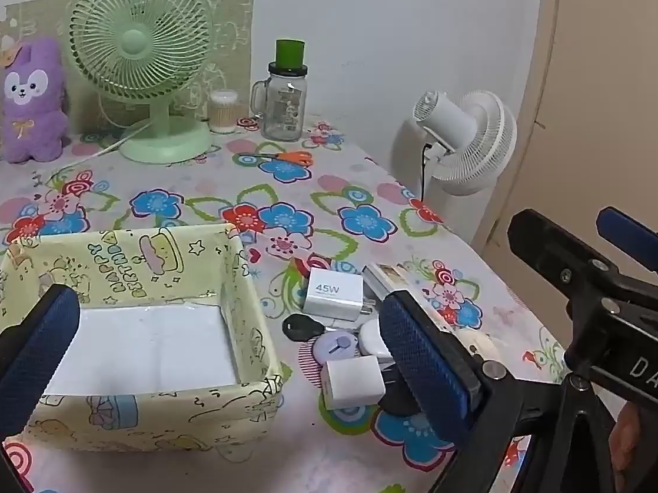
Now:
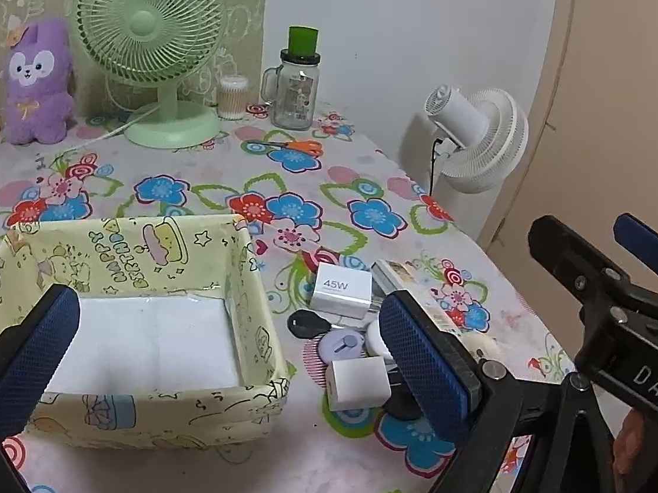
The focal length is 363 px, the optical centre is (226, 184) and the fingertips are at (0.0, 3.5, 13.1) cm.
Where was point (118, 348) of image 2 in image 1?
[119, 355]
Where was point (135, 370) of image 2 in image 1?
[136, 375]
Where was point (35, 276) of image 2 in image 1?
[36, 289]
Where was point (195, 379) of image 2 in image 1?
[194, 381]
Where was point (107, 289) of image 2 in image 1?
[106, 300]
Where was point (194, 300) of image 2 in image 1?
[191, 308]
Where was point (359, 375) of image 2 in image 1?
[354, 374]
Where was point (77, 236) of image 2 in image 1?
[77, 248]
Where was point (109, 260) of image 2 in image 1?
[108, 271]
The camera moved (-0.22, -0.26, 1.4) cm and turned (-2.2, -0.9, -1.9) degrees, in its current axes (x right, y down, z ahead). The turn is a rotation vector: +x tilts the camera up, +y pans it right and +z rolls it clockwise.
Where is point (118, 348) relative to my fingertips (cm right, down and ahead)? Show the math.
Same point in image 1: (119, 355)
Lens distortion: too large to triangulate
Depth by eye ≈ 27.3 cm
Right of the camera ≈ -9.2 cm
Down from the camera ≈ 13.9 cm
From the fingertips = (right, down, depth) − fingertips = (-9.2, 13.9, 27.3) − (0.0, 3.5, 13.1) = (-9.2, 10.4, 14.2) cm
Would the fingertips close on that exact spot? no
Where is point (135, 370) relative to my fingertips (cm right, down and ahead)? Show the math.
Same point in image 1: (136, 375)
Lens distortion: too large to triangulate
Depth by eye ≈ 25.7 cm
Right of the camera ≈ -7.3 cm
Down from the camera ≈ 15.0 cm
From the fingertips = (right, down, depth) − fingertips = (-7.3, 15.0, 25.7) − (0.0, 3.5, 13.1) = (-7.3, 11.5, 12.6) cm
Would the fingertips close on that exact spot? no
